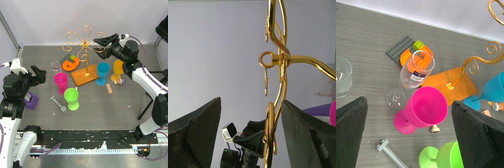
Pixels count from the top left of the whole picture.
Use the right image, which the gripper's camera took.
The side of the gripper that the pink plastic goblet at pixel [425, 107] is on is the right.
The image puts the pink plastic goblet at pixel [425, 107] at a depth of 15.2 in.
